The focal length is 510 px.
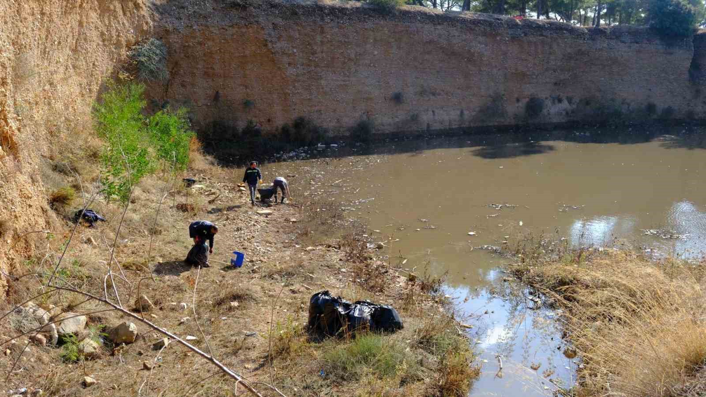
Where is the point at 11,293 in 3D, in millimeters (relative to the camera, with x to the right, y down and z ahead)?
(-3614, 1007, 5422)

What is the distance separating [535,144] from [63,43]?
17548mm

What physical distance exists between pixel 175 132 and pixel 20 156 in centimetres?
506

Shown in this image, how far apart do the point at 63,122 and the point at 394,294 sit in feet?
25.1

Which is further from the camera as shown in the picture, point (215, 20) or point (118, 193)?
point (215, 20)

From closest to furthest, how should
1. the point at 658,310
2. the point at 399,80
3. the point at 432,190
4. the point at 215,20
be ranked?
1. the point at 658,310
2. the point at 432,190
3. the point at 215,20
4. the point at 399,80

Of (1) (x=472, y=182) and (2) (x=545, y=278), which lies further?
(1) (x=472, y=182)

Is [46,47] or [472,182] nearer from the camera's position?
[46,47]

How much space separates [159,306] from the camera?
6.54 meters

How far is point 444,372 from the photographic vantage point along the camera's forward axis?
5.58 m

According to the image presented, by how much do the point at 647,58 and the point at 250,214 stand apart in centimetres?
2577

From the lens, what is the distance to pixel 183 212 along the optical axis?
34.6 feet

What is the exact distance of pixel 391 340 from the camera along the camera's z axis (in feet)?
19.7

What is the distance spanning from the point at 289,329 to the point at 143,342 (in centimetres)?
163

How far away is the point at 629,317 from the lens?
6.27 metres

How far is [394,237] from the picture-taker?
418 inches

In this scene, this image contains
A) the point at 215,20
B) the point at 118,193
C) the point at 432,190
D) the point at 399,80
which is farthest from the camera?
the point at 399,80

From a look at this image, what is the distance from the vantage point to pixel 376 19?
74.2ft

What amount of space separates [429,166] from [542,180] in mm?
3785

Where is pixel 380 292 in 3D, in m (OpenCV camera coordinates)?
(0.41, 1.43, 7.75)

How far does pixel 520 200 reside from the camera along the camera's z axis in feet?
44.1

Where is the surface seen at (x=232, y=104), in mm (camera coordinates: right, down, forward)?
(-4560, -3573, 19422)

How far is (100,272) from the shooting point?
6.67 meters
